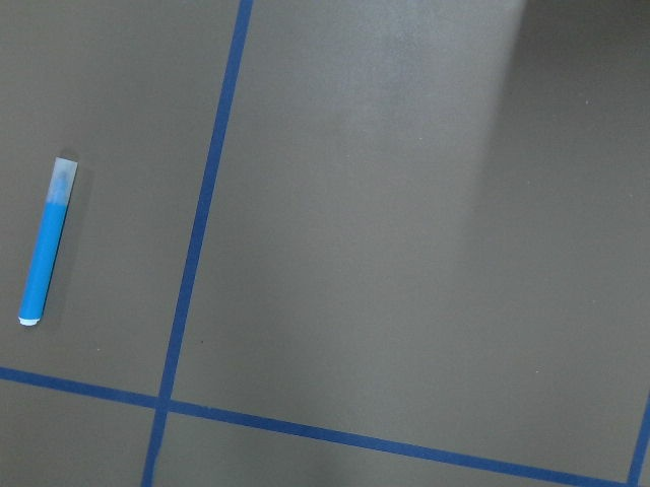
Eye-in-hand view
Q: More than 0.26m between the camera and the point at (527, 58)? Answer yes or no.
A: yes
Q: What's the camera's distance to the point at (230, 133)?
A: 0.372m
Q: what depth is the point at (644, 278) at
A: 0.386m
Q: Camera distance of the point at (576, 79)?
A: 0.377m
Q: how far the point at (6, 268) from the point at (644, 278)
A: 0.519m
